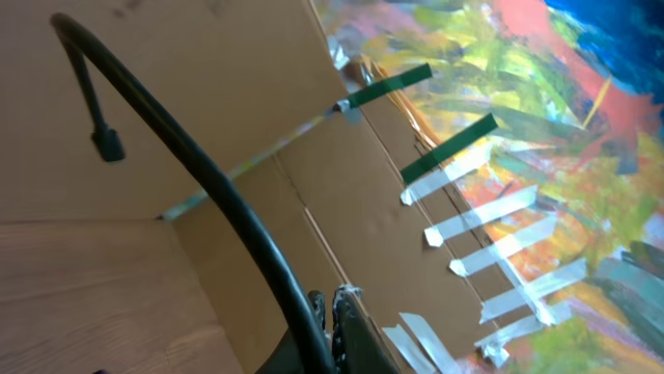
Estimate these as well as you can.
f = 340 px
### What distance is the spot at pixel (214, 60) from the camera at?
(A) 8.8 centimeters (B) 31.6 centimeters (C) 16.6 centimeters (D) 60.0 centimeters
D

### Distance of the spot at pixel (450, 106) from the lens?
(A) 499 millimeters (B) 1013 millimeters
B

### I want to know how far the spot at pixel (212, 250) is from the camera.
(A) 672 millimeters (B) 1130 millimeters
B

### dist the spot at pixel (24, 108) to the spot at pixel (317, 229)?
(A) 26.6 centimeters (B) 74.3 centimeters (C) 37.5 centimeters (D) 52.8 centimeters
B

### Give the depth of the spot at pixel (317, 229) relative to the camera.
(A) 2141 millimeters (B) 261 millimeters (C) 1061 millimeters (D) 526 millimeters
C

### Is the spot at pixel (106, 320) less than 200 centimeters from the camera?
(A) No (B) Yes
B

